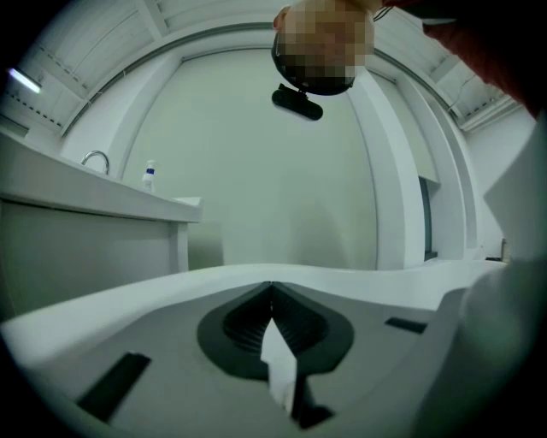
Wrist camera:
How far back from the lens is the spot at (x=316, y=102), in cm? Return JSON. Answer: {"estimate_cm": 65.8}
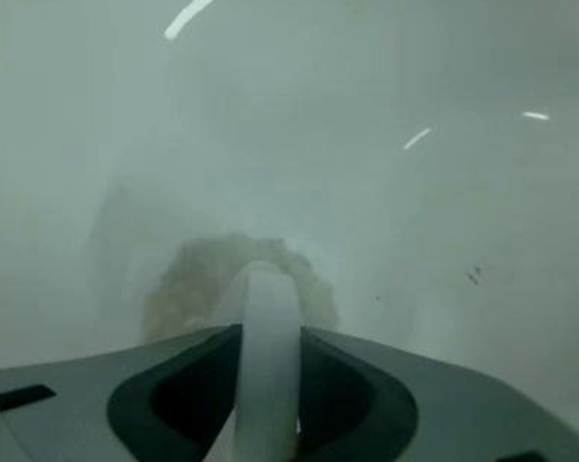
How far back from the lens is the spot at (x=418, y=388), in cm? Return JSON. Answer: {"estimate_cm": 5.1}
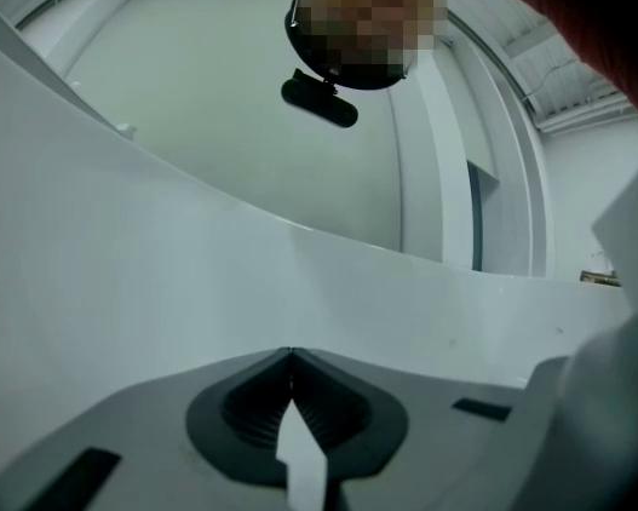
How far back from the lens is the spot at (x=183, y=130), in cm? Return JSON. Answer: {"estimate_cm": 37.3}
